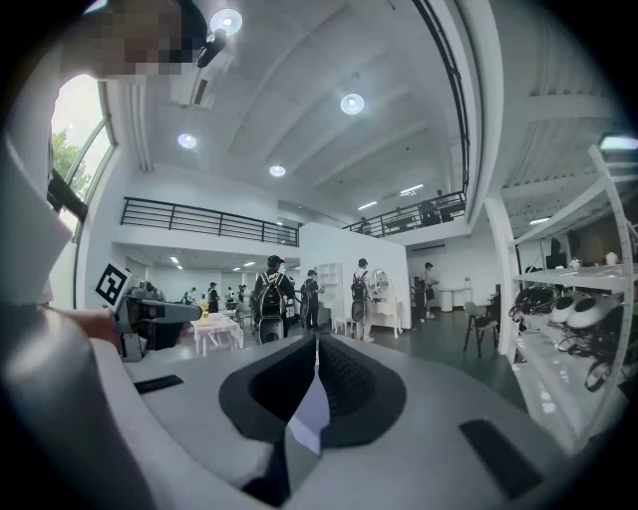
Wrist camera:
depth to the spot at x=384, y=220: 529.9 cm
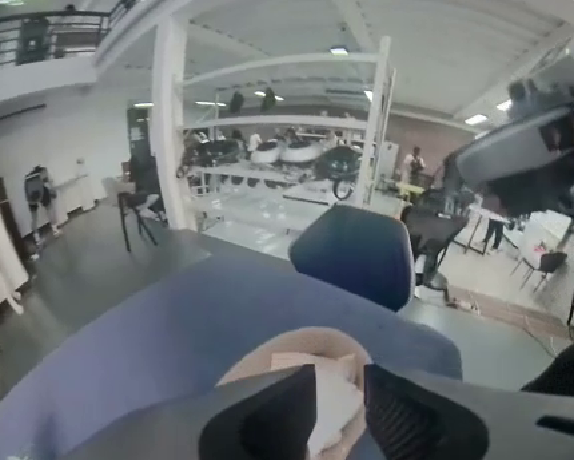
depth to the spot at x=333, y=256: 66.3 cm
